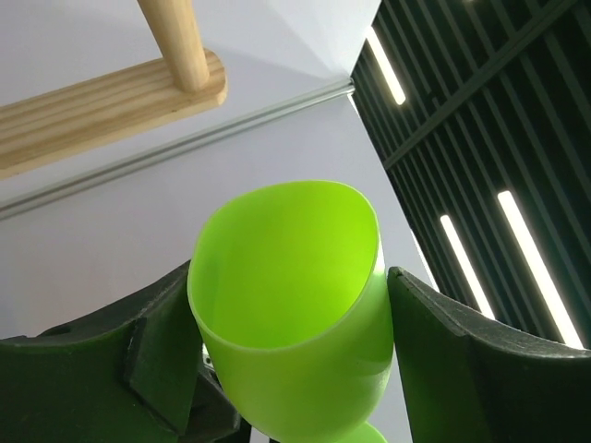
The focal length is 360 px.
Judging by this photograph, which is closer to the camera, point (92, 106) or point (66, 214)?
point (92, 106)

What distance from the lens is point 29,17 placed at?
39.5 centimetres

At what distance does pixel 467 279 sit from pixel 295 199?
289.5cm

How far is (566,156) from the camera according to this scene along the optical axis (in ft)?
5.33

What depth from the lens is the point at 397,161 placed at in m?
3.05

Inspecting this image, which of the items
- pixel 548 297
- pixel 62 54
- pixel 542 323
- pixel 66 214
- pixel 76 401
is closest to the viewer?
pixel 76 401

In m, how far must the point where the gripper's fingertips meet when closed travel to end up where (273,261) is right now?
0.02

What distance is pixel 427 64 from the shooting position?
2259mm

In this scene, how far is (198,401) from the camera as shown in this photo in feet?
0.80

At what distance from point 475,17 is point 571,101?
24.75 inches

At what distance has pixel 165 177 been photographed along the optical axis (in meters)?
0.85

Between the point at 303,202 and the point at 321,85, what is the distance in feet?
2.57

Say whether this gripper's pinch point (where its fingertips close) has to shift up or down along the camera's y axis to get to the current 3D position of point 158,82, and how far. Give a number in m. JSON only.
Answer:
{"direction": "up", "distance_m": 0.128}

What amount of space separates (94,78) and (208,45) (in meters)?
0.34

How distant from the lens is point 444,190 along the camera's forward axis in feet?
8.49

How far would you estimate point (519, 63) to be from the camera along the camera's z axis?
1649 mm

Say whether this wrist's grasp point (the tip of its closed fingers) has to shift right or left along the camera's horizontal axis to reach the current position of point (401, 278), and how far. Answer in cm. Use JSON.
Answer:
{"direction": "right", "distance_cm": 3.6}

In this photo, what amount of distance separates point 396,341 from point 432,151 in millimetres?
2619

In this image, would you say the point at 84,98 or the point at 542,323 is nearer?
the point at 84,98

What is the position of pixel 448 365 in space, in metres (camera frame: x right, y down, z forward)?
(0.035, 0.033, 0.085)

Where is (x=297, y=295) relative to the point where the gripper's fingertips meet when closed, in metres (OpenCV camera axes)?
(-0.001, 0.015, 0.023)

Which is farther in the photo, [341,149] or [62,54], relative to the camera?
[341,149]

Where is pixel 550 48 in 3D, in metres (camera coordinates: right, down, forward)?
(1.024, -0.724, 1.462)

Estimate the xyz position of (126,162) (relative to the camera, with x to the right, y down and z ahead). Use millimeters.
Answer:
(-400, -142, 823)

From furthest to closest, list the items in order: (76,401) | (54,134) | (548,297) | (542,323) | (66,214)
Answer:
(542,323), (548,297), (66,214), (54,134), (76,401)

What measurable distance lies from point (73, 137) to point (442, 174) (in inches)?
100.85

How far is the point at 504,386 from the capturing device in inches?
2.43
